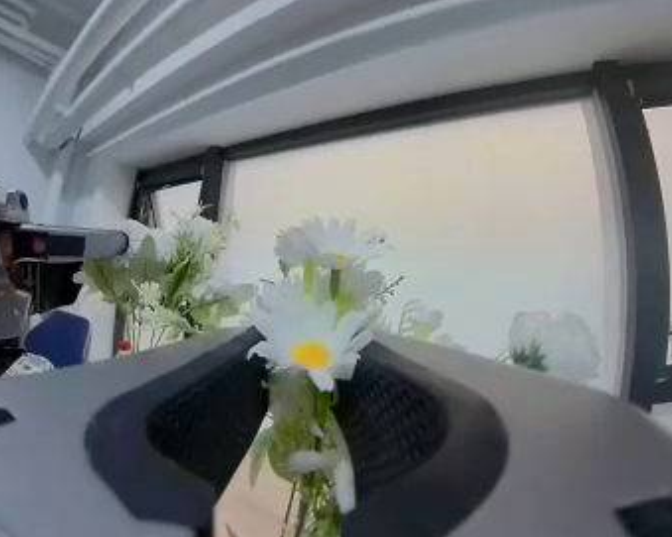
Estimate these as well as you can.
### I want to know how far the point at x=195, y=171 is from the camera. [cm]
About 141.8 cm.

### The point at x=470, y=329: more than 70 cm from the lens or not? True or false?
True

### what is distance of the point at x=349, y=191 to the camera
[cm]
It's about 108.6 cm away.

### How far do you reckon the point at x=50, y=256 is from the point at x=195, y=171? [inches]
About 55.4 in apart.

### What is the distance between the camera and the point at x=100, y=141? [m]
Roughly 1.580 m from the viewpoint.

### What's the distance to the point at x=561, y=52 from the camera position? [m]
0.561 m, roughly.

